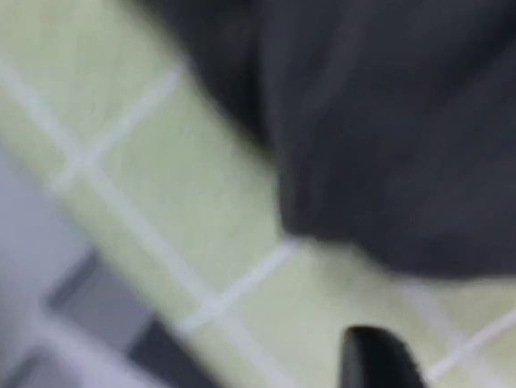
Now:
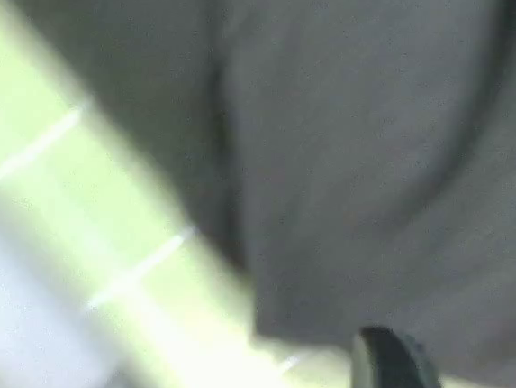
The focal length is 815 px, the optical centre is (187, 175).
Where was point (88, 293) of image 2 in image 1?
[68, 178]
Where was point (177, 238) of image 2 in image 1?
[175, 103]
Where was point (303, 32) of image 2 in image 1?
out of view
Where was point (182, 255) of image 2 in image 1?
[183, 124]
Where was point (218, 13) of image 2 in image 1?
out of view
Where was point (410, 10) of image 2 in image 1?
out of view
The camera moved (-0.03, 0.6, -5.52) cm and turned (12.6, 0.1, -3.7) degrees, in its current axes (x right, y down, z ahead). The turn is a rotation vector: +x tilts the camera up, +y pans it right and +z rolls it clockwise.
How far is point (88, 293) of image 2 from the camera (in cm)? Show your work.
Match in image 1: (68, 178)
Lens distortion: small
With the camera's turn undone = (68, 178) rotated by (-12.6, -0.1, 3.7) degrees = (58, 352)
Shift in y = 352 - 293 = 59 px
Pixels from centre = 352 - 175 = 177 px
Depth = (focal length × move down - pixels from centre × move ahead) / shift = (815 × 0.6 - 177 × (-5.52)) / 59 = (489 - (-977.04)) / 59 = 1466.04 / 59 = 24.8 cm
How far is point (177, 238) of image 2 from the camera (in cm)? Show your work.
Match in image 1: (175, 103)
Lens distortion: small
With the camera's turn undone = (175, 103) rotated by (-12.6, -0.1, 3.7) degrees = (172, 282)
Shift in y = 282 - 238 = 44 px
Pixels from centre = 282 - 175 = 107 px
Depth = (focal length × move down - pixels from centre × move ahead) / shift = (815 × 0.6 - 107 × (-5.52)) / 44 = (489 - (-590.64)) / 44 = 1079.64 / 44 = 24.5 cm
